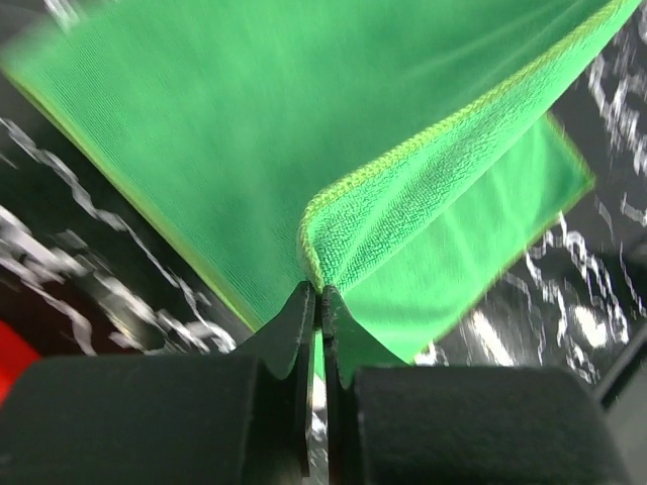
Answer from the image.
In this image, the depth of the point at (237, 169) is roughly 9.3 inches.
Along the camera's viewing axis, the point at (266, 32) is 9.4 inches out.
A straight line from the point at (394, 438) to the point at (266, 32) would be 10.1 inches long.
Comparing how far the point at (533, 327) and the point at (90, 202) are from the camera, the farther is the point at (533, 327).
The depth of the point at (275, 273) is 9.9 inches.
The 3D distance between the point at (533, 327) and the point at (237, 169) comes to 11.2 inches.
Between the point at (261, 281) and the point at (394, 438), the lens is nearest to the point at (394, 438).
